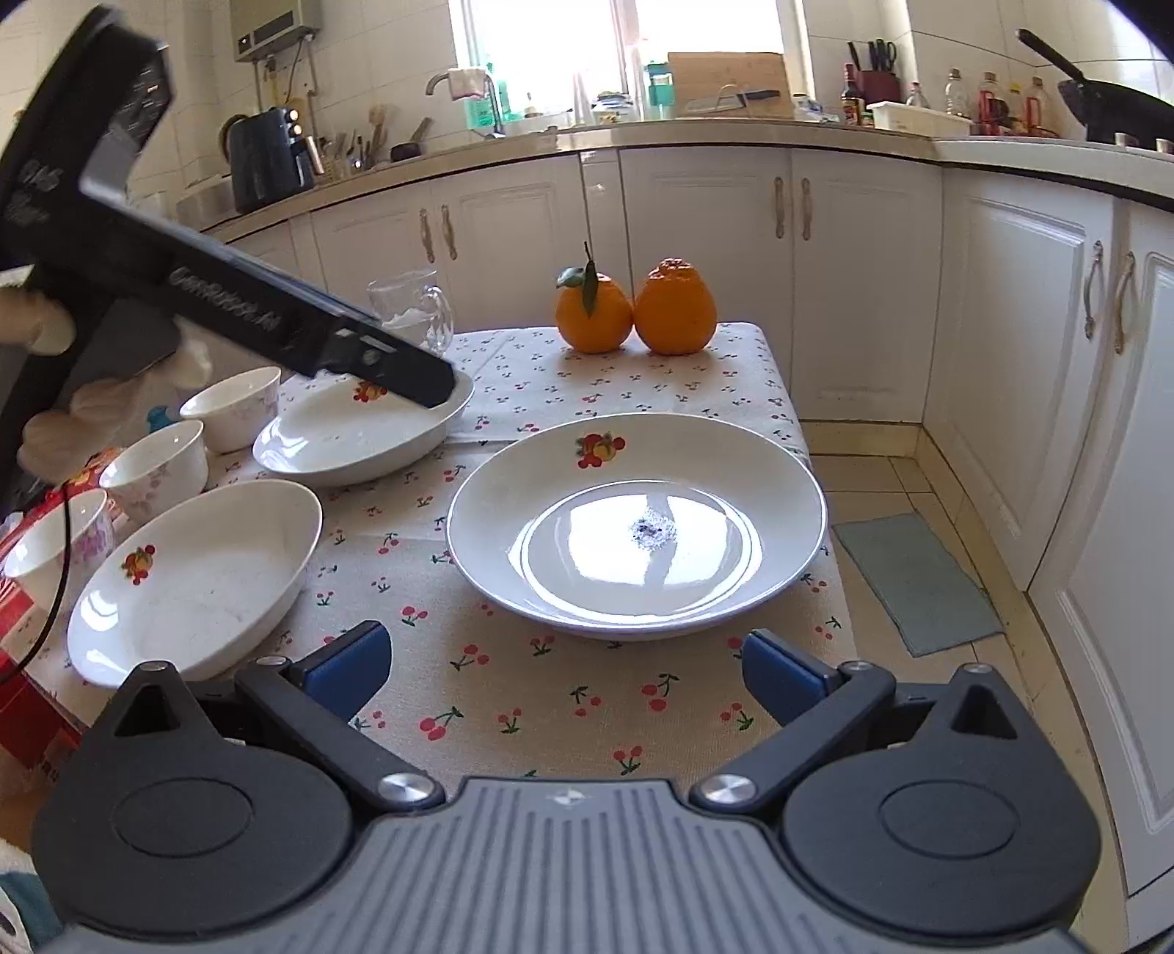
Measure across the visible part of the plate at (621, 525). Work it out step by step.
True span: about 17.1 cm
Edge pixels: (448, 545), (826, 507)
Apparent span = sqrt((826 - 448)^2 + (545 - 507)^2) = 380 px
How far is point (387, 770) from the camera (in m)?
0.058
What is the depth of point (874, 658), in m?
0.792
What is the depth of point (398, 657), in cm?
23.0
